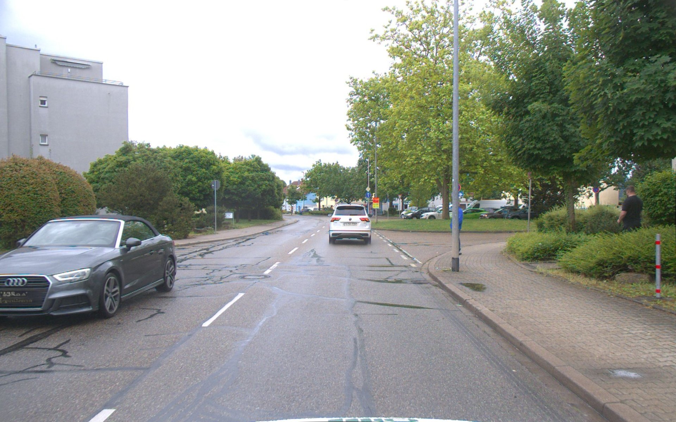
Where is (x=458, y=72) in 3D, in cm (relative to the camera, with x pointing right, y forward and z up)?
(268, 1322, 301)

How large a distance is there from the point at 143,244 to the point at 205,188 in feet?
109

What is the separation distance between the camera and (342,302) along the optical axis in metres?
9.20

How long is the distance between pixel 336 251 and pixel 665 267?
1219 centimetres

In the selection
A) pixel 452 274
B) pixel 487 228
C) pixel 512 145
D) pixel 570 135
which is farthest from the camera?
pixel 487 228

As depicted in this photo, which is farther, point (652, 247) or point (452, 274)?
point (452, 274)

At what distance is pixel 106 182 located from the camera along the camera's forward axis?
3167 cm

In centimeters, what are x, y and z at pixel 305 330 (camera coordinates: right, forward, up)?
(-47, 697, -144)

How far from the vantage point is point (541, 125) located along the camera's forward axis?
54.9ft

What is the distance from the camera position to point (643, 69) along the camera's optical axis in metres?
10.1

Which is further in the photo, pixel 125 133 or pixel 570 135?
pixel 125 133

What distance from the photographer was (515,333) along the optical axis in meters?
6.75

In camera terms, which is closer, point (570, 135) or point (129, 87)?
point (570, 135)

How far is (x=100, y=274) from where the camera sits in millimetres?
7988

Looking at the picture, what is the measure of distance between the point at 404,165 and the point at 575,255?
38.0 meters

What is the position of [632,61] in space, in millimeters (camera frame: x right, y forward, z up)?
(5262, 10339, 2543)

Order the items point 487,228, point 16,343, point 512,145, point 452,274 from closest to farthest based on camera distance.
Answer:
point 16,343 → point 452,274 → point 512,145 → point 487,228

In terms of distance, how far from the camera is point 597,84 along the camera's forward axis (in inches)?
401

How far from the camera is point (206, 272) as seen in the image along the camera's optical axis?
44.8 ft

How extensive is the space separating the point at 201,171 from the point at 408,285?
32593 mm

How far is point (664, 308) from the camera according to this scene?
25.5 feet

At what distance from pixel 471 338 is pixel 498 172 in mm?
36016

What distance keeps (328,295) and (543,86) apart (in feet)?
33.5
